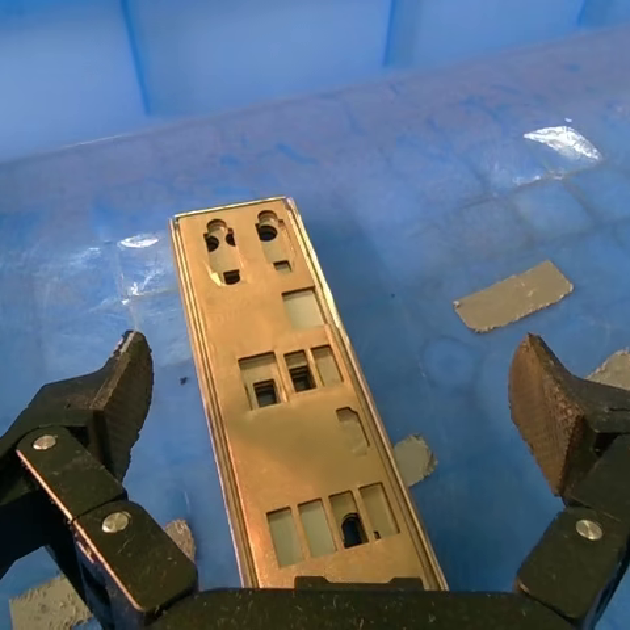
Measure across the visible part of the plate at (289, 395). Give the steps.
Physical size ≈ 4.6 cm
Edge pixels: (207, 423), (369, 390)
Apparent size = sqrt((369 - 207)^2 + (423 - 390)^2) = 165 px
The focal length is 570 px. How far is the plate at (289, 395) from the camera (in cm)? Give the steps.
Depth = focal length * physical size / apparent size = 570 * 4.6 / 165 = 15.9 cm
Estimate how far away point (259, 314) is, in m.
0.175
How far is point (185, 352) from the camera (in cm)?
19.1
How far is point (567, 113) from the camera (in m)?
0.278
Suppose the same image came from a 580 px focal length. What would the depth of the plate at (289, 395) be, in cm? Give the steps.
Depth = focal length * physical size / apparent size = 580 * 4.6 / 165 = 16.2 cm
